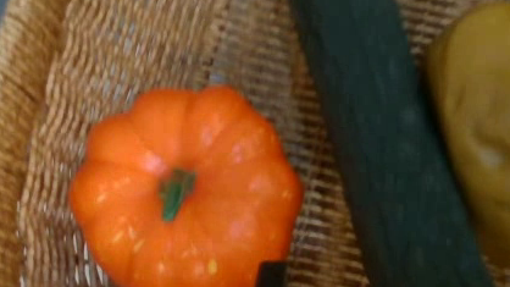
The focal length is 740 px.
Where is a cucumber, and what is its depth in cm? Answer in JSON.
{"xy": [371, 104], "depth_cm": 24.0}
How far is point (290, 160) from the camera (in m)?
0.298
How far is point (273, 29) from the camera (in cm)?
31.3
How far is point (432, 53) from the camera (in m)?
0.246
